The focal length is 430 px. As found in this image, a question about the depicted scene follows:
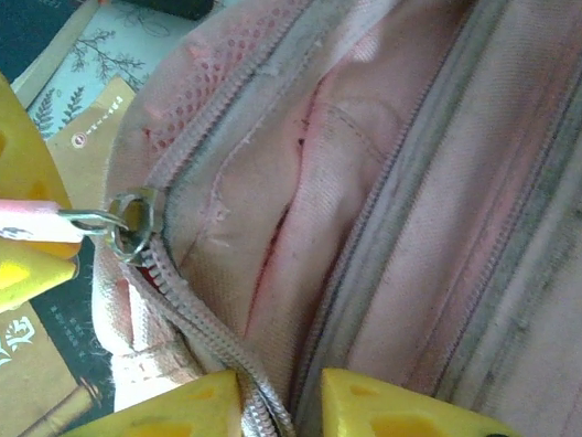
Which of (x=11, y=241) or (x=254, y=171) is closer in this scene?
(x=11, y=241)

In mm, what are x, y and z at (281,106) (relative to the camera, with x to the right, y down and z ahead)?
(-2, -27, 103)

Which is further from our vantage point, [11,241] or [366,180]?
[366,180]

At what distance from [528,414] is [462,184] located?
5.7 centimetres

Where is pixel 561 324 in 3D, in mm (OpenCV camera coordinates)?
(66, 26, 105)

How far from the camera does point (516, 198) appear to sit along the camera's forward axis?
11.0cm

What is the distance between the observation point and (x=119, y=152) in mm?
103

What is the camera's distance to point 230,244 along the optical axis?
94 millimetres

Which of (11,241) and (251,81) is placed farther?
(251,81)

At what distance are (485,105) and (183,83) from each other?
0.078 m

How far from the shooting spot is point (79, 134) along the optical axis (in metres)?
0.219

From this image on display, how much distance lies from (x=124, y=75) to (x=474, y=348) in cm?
23.8

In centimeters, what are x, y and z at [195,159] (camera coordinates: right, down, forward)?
(-2.0, -1.2, 9.1)

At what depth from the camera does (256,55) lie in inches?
4.16

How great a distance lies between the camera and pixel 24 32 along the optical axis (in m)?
0.256

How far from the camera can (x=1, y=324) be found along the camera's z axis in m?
0.206

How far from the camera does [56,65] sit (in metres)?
0.262

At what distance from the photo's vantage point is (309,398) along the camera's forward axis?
101mm

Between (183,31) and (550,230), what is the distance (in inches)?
8.86

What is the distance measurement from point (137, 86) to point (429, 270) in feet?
0.689

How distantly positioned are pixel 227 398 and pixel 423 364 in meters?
0.052
